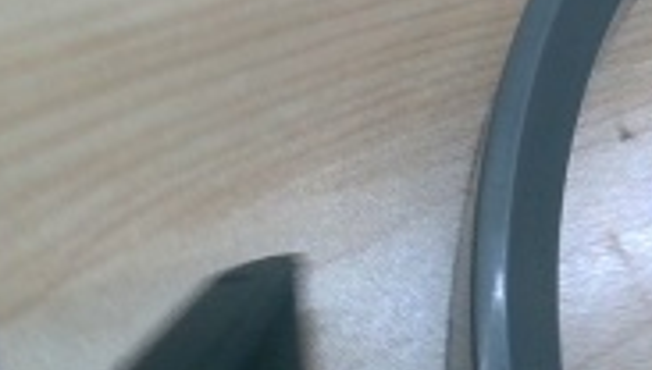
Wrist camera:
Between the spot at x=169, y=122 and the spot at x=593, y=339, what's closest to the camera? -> spot at x=593, y=339
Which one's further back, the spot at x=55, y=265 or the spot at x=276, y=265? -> spot at x=55, y=265
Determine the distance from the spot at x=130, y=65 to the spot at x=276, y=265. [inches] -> 2.0
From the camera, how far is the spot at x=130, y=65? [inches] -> 5.2
